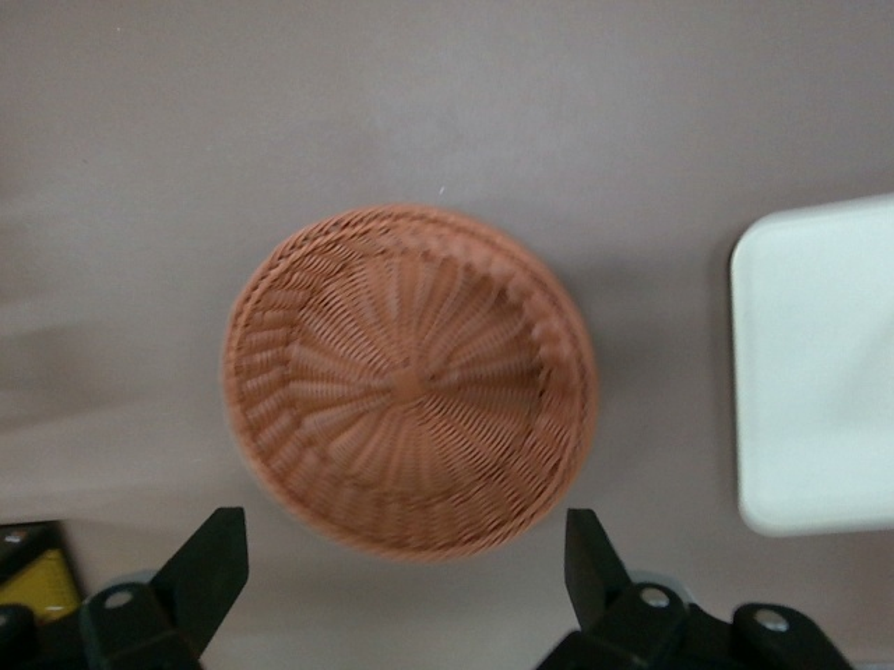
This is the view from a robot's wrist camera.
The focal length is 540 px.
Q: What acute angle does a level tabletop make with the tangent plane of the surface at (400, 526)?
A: 55°
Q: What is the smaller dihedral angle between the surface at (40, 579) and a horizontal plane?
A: 89°
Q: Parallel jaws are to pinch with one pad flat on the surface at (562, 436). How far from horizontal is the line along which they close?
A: 32°
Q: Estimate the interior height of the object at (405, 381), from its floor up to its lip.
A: 4.6 cm
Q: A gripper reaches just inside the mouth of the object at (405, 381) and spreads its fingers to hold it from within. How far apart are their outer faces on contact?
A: 27.4 cm
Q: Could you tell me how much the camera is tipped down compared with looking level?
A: 74°
